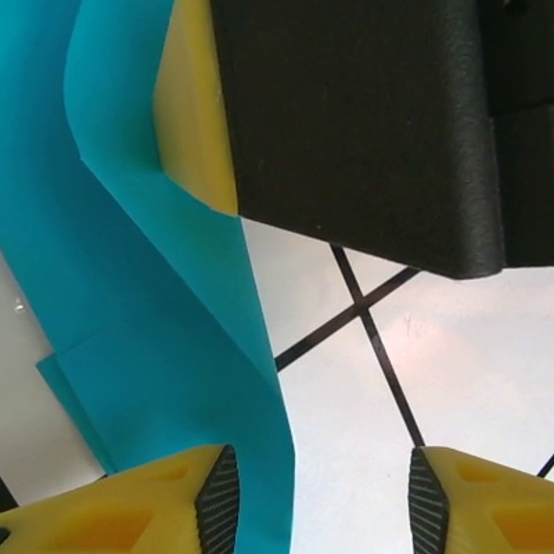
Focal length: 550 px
(1) Side of the creased teal-blue paper sheet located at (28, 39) with respect to the end effector: left or right?
Solution: left
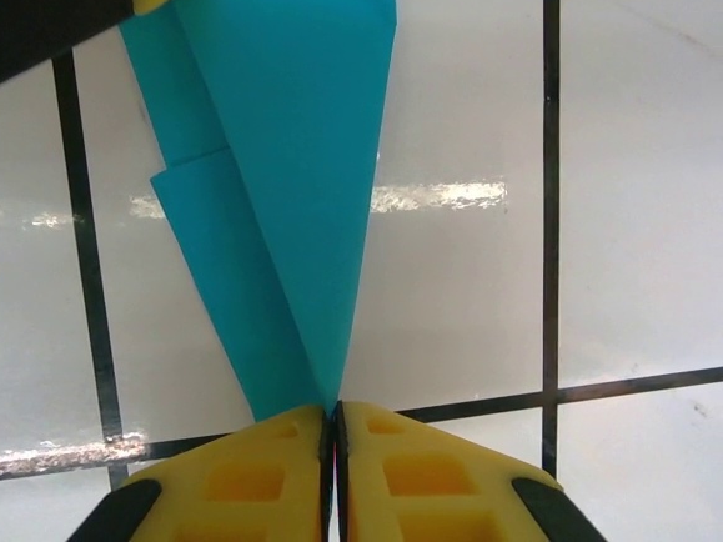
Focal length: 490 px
(2) Side of the creased teal sheet located at (264, 61) with respect to the end effector: left or right?
Solution: left
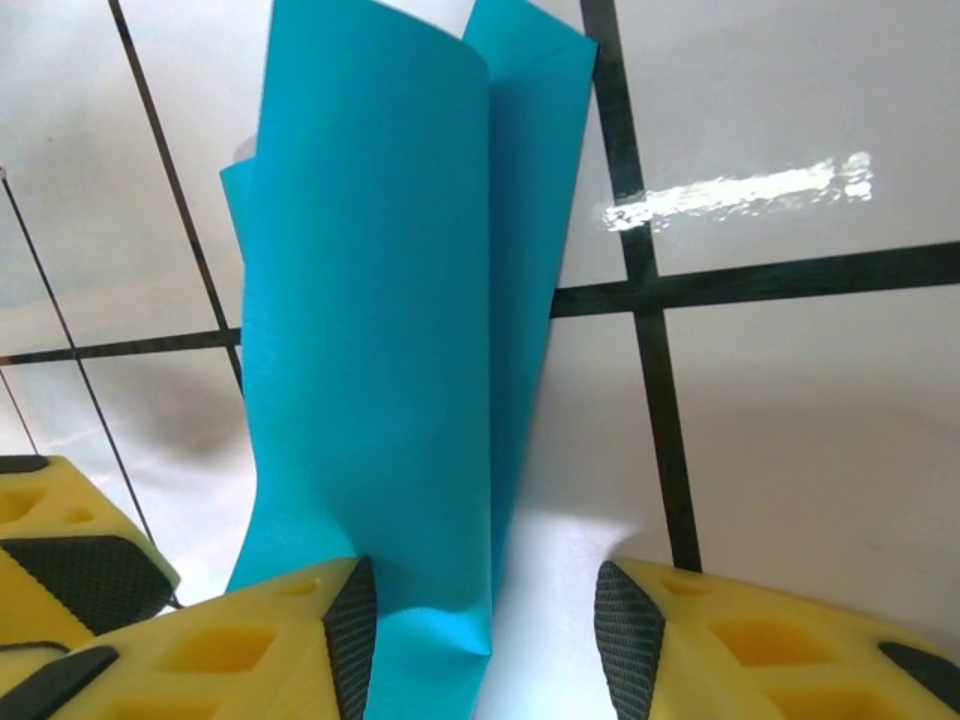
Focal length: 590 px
(3) Side of the creased teal sheet located at (368, 198) with respect to the end effector: left or right?
Solution: left
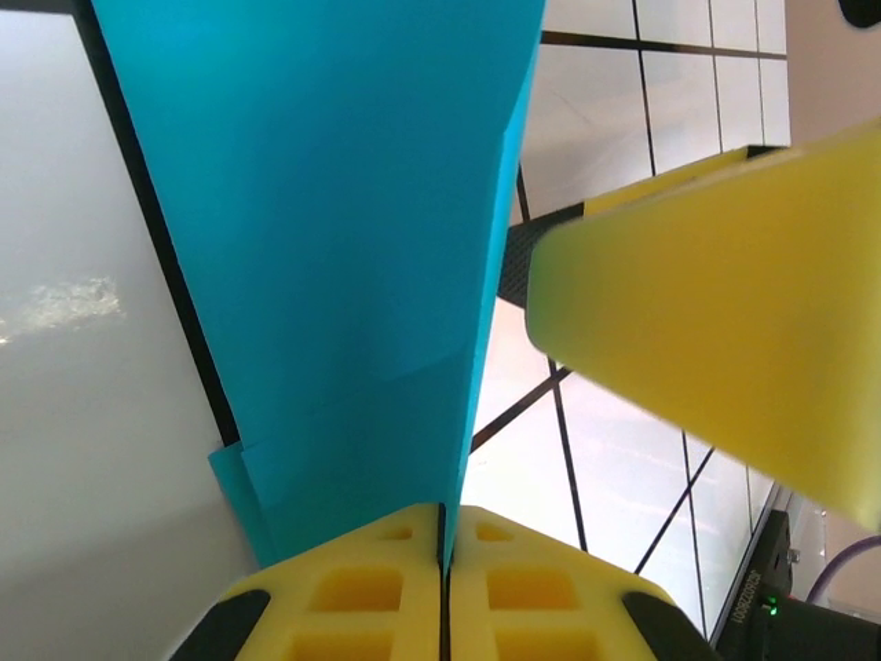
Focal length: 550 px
(4) Side of the creased teal-blue paper sheet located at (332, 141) with respect to the end effector: left or right?
Solution: left
